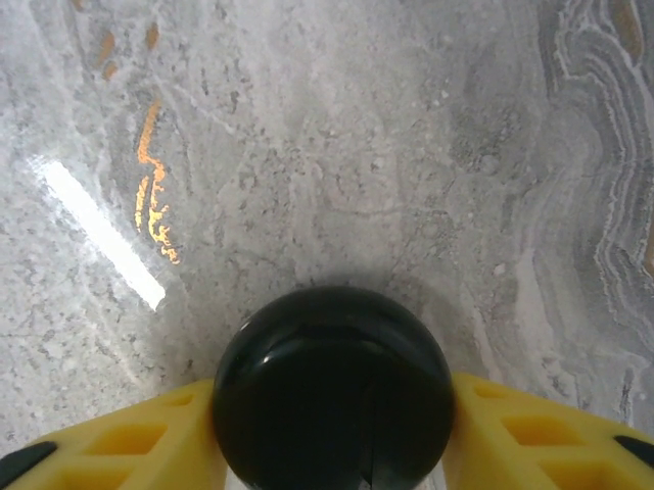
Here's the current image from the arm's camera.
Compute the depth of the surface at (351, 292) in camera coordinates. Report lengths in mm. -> 78 millimeters
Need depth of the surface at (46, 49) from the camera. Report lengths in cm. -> 7.7 centimeters
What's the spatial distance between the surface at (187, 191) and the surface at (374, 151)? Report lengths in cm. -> 4.0 centimeters
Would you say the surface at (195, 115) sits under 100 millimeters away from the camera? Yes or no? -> Yes
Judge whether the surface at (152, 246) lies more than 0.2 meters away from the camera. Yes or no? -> No
